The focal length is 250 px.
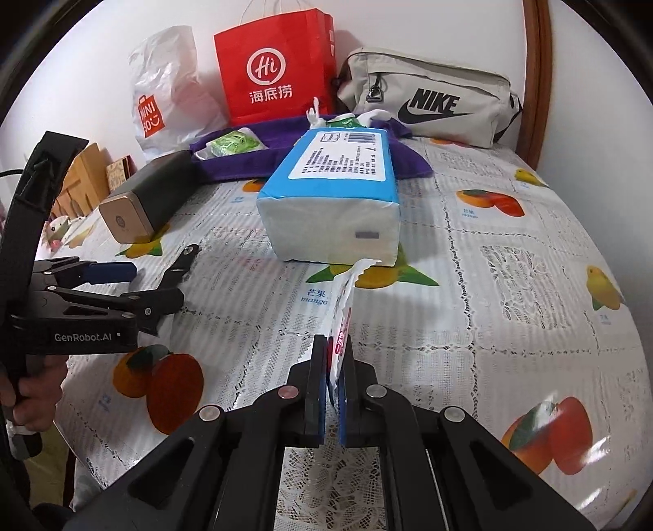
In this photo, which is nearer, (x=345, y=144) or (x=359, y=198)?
(x=359, y=198)

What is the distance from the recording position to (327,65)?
1.214 ft

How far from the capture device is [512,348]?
119mm

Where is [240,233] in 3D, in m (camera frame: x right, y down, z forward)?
(-0.084, -0.041, 0.217)

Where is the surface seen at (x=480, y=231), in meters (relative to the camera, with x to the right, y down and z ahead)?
(0.134, -0.042, 0.196)

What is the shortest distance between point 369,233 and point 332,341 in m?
0.078

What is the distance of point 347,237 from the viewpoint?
161 mm

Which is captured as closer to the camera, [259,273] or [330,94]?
[259,273]

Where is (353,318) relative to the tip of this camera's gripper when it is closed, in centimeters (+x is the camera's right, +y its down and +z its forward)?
(1.2, -1.3, 1.7)

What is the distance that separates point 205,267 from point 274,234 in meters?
0.070

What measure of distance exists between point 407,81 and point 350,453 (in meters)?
0.513

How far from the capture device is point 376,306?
0.151m

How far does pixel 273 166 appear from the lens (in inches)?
10.91

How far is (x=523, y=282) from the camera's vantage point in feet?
0.499

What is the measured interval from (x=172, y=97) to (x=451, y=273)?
0.583m

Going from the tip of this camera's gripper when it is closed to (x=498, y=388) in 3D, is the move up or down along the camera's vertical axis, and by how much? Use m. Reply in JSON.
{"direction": "down", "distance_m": 0.023}

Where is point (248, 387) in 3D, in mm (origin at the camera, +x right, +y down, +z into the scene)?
(-44, 58, 120)

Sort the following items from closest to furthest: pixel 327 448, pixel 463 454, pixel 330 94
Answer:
1. pixel 463 454
2. pixel 327 448
3. pixel 330 94

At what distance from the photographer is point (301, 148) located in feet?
0.647

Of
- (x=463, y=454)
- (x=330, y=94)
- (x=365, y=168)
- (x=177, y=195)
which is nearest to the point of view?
(x=463, y=454)

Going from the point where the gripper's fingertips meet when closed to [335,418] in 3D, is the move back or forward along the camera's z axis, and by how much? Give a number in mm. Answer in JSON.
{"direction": "back", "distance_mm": 24}

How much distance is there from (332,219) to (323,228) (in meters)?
0.010

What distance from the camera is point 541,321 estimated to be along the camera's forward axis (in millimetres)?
128

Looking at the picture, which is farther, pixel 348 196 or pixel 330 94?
pixel 330 94

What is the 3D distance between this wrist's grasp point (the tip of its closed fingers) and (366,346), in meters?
0.018

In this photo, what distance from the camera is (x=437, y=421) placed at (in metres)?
0.065

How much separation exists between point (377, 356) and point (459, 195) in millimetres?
211
